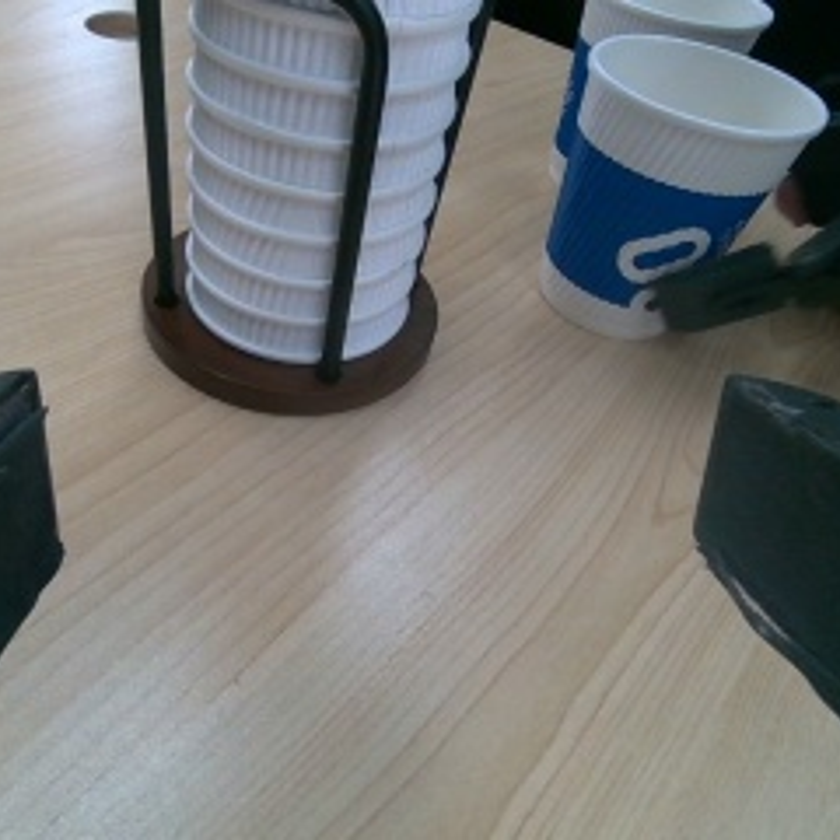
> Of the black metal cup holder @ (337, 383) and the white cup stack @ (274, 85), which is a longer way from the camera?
The black metal cup holder.
